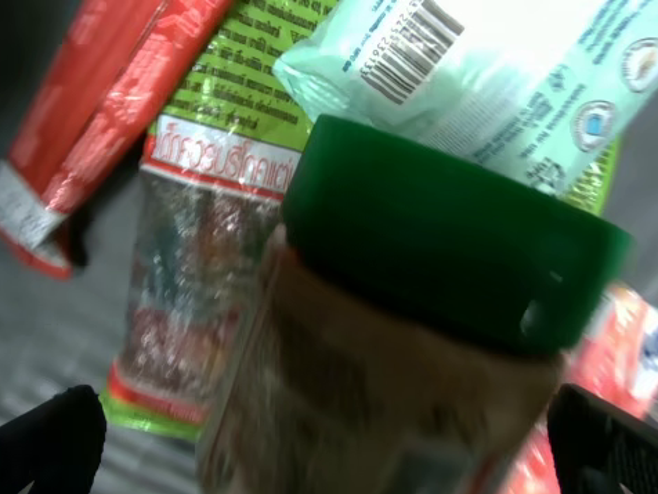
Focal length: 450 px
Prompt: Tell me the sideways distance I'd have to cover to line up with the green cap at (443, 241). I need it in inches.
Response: right 0.8 inches

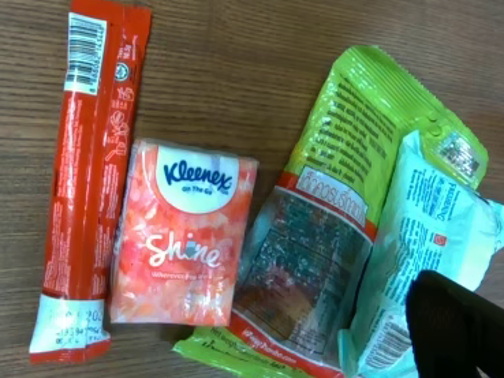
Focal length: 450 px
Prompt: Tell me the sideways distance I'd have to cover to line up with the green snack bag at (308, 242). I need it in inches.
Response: right 2.2 inches

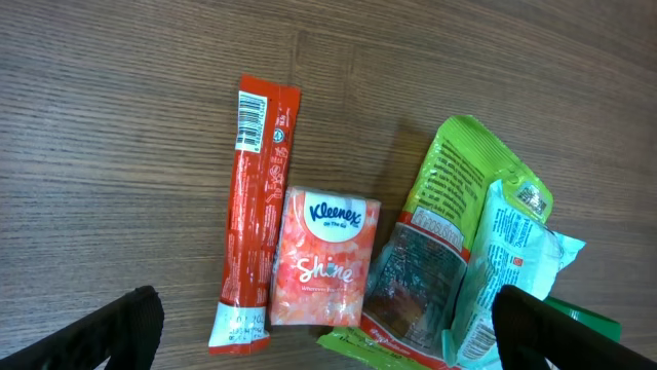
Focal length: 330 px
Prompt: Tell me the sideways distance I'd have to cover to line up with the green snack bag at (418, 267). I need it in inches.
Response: right 2.2 inches

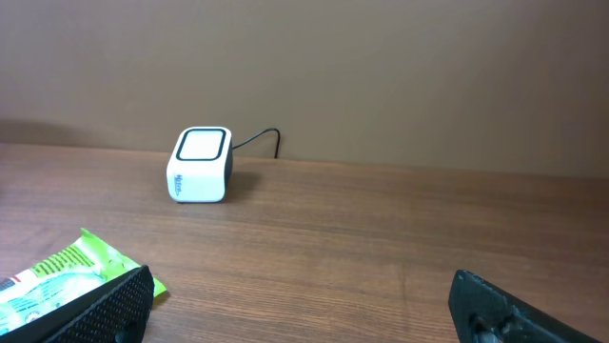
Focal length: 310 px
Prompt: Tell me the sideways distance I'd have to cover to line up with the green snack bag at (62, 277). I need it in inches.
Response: left 8.7 inches

